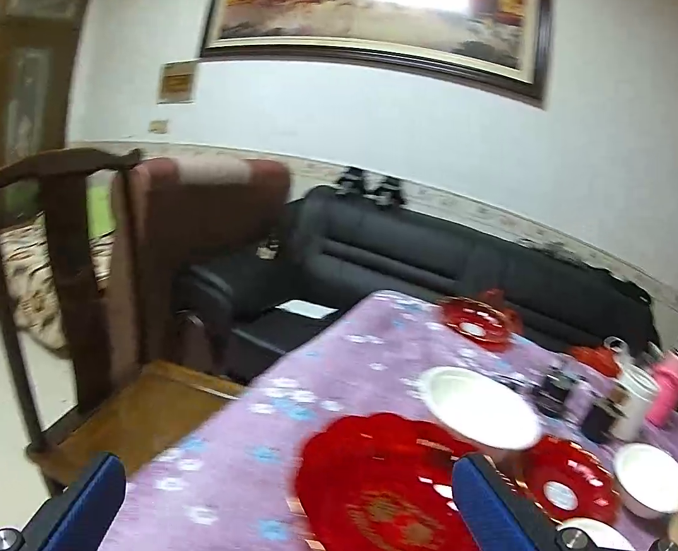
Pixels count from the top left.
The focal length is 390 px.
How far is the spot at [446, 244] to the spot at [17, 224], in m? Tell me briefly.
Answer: approx 2.81 meters
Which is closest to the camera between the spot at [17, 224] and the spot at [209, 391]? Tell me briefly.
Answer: The spot at [209, 391], by the look of it.
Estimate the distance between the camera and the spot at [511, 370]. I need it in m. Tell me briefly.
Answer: Roughly 0.63 meters from the viewpoint.
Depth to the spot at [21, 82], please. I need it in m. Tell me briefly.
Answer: It's 1.90 meters away.
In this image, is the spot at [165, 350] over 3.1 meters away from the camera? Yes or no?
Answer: No.
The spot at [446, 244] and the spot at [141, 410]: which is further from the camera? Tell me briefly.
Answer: The spot at [446, 244] lies farther out.
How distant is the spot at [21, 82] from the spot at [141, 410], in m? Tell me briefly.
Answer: It's about 2.87 meters.
